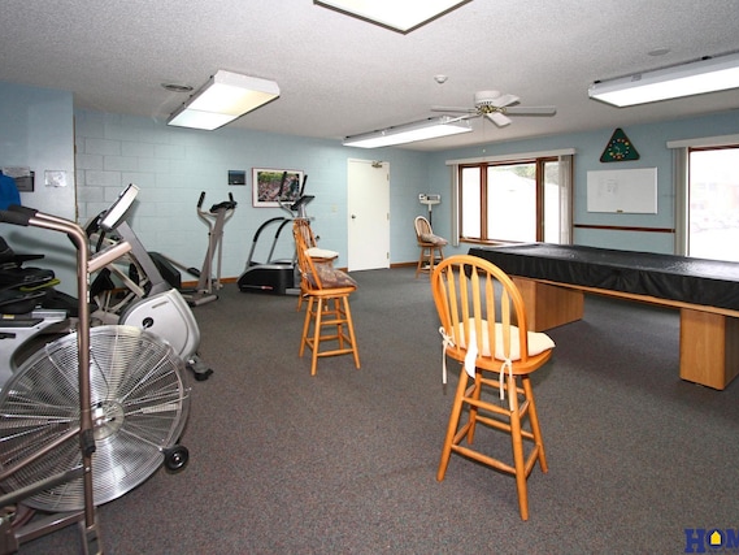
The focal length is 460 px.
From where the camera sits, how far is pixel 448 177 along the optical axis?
30.6 feet

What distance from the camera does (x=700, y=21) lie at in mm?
3029

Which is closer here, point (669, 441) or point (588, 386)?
point (669, 441)

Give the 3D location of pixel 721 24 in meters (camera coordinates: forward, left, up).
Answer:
(3.07, -2.30, 1.65)

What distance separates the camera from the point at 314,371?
3.39m

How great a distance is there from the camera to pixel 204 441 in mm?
2424

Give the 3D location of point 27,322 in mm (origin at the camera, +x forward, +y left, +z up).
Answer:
(2372, 1772, -236)

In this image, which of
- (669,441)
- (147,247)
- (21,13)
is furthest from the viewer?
(147,247)

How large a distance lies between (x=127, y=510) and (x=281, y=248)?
19.8 feet

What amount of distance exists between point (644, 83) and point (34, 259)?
5.56 meters

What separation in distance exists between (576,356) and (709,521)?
208 centimetres

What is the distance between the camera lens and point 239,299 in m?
6.18

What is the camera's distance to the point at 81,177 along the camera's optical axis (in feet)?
19.4

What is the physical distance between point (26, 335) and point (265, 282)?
13.7ft

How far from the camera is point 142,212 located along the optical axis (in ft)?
21.0

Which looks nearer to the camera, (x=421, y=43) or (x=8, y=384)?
(x=8, y=384)

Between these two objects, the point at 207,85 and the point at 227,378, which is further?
the point at 207,85

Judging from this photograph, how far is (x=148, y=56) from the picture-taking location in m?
3.68

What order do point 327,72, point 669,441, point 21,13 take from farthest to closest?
point 327,72, point 21,13, point 669,441

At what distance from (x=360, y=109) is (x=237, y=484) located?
4.71 metres

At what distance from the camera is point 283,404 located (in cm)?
288

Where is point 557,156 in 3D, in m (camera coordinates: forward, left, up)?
(7.49, -3.01, 1.93)

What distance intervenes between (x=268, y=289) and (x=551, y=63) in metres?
4.40
